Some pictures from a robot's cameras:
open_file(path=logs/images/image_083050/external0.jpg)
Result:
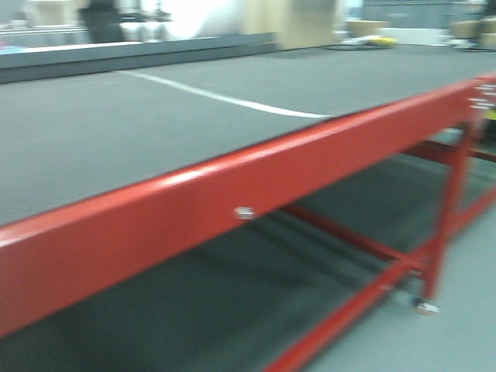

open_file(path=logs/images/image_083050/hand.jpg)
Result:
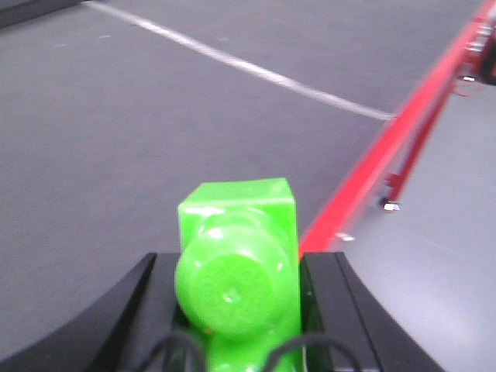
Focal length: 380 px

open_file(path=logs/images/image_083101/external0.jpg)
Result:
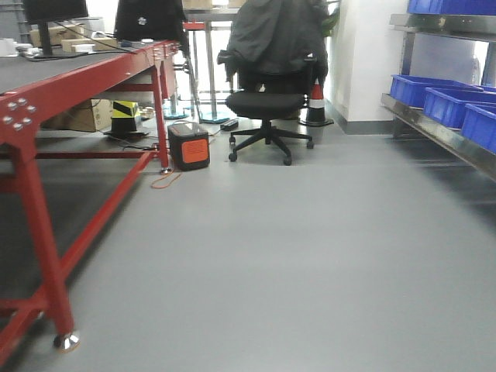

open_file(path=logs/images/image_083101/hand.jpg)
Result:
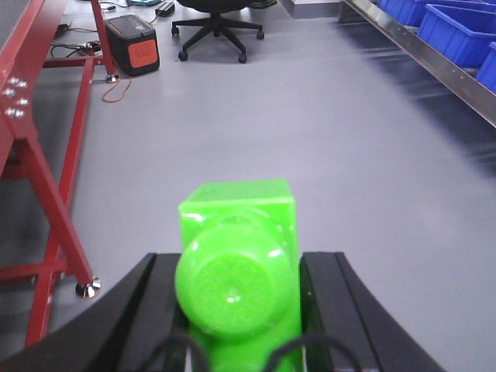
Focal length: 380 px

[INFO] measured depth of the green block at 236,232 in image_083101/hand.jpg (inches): 3.7
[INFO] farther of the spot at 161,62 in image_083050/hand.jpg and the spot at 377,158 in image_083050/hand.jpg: spot at 161,62 in image_083050/hand.jpg
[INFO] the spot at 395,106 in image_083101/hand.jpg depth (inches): 83.7
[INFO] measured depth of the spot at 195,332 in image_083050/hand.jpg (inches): 3.7
